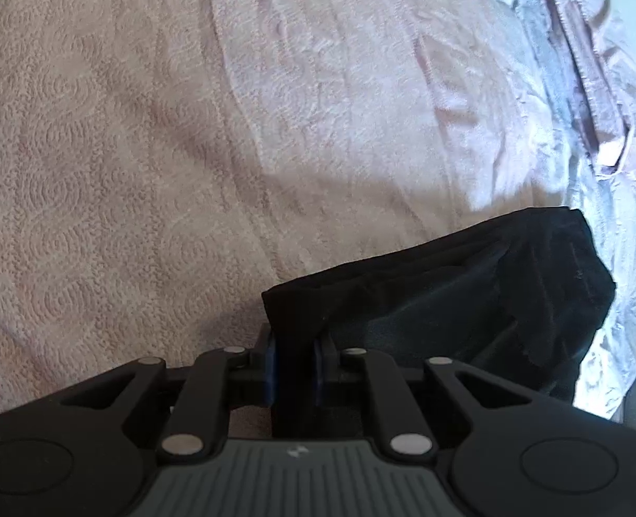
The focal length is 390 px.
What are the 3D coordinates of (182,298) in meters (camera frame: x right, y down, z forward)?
(-0.069, 0.021, 0.192)

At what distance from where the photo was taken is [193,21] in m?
0.216

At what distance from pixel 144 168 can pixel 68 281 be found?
7.0 cm

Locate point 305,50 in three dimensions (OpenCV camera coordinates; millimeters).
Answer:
(-8, -159, 269)

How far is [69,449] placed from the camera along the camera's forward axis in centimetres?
5.2

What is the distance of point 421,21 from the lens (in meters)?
0.394

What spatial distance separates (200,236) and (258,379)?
4.79 inches

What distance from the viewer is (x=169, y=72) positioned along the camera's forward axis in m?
0.198

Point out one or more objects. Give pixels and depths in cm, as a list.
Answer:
- pink bedspread (200,140): 20.5 cm

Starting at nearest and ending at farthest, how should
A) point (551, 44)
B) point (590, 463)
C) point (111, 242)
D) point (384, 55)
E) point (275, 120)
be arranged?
1. point (590, 463)
2. point (111, 242)
3. point (275, 120)
4. point (384, 55)
5. point (551, 44)

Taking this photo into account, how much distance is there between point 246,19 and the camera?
0.792ft

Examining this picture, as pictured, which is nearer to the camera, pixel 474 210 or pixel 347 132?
pixel 347 132

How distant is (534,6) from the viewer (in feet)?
2.572

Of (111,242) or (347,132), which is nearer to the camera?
(111,242)

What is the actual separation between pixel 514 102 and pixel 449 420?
614 mm

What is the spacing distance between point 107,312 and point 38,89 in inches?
4.86

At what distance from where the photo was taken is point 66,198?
0.519ft

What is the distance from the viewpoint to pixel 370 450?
0.203 feet
